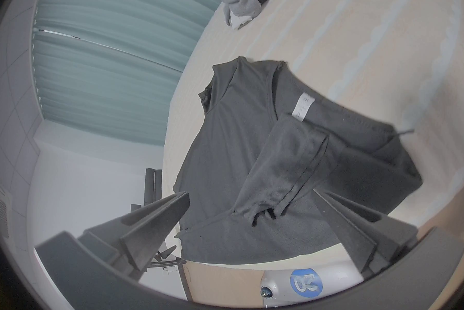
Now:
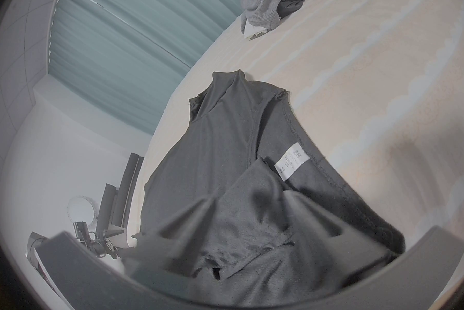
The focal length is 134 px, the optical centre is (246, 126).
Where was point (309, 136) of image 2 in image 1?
[310, 87]
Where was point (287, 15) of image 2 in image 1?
[266, 0]
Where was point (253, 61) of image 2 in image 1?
[249, 47]
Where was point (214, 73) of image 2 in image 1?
[214, 66]
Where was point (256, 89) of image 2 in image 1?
[260, 66]
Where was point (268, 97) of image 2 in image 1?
[272, 69]
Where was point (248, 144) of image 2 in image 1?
[266, 107]
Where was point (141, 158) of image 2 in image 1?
[158, 170]
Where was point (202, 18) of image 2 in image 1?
[180, 20]
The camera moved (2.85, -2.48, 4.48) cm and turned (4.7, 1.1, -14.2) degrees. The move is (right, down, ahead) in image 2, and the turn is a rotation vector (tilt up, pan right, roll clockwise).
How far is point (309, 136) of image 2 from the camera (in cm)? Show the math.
Match in image 1: (310, 87)
Lens distortion: too large to triangulate
Depth by eye ~ 11.4 cm
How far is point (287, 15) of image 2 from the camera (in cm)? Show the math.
Match in image 1: (266, 0)
Lens distortion: too large to triangulate
Depth by eye ~ 26.8 cm
